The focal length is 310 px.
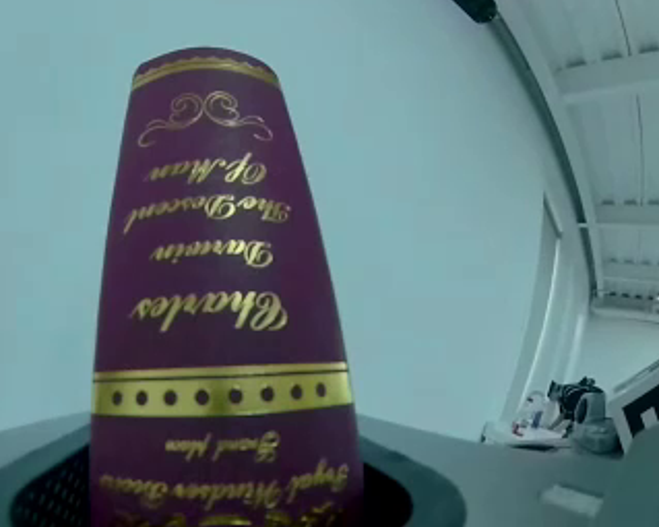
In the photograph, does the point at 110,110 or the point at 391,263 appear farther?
the point at 391,263

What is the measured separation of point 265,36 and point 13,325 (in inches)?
28.04

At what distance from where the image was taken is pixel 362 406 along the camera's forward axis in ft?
2.689

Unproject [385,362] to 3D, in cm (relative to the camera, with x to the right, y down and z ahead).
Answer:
(15.8, 26.6, 86.6)

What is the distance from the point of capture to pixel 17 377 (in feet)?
0.946

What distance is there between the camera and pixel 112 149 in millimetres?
377

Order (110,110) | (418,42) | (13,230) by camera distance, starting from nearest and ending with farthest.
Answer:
(13,230) < (110,110) < (418,42)

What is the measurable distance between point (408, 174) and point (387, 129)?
137 mm

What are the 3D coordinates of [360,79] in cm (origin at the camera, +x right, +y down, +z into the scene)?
(10.1, -45.6, 74.9)

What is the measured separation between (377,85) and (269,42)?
33.0 cm

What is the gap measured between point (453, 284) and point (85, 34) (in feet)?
3.855

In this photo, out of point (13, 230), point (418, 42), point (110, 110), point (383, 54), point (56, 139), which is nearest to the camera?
point (13, 230)

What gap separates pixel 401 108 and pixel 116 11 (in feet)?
2.432

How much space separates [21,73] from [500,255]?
1.646 meters

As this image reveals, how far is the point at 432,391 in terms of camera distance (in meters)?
1.077

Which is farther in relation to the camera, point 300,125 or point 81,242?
point 300,125

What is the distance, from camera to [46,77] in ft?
0.955

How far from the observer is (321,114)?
2.172ft

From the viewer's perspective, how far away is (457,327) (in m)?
1.142

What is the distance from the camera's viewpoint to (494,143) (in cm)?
132.3

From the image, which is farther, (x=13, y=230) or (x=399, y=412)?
(x=399, y=412)

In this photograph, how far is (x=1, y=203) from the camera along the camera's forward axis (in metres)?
0.266

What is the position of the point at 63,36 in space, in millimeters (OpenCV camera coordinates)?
(-380, -372, 298)
